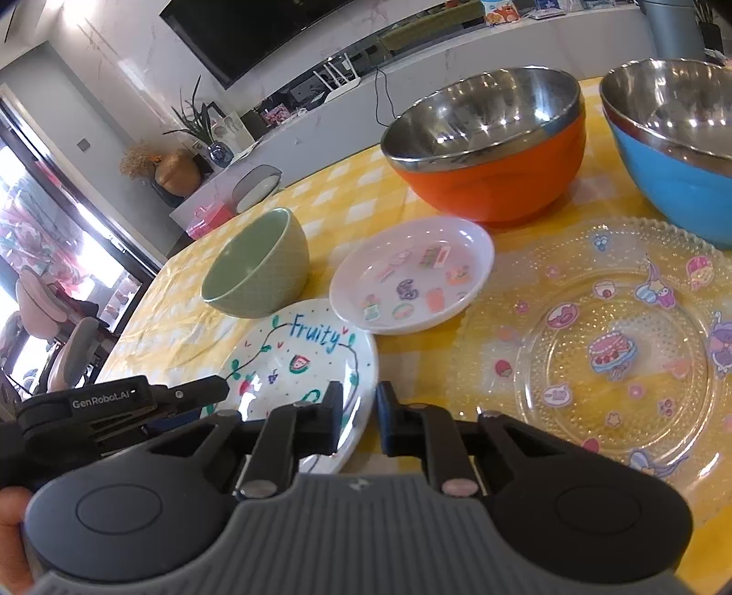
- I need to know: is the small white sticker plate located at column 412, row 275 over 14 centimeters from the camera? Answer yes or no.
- yes
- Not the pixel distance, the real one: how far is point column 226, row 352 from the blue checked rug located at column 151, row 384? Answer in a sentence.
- I don't see any blue checked rug in this image.
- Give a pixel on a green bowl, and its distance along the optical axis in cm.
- column 261, row 270, 21.4 centimeters
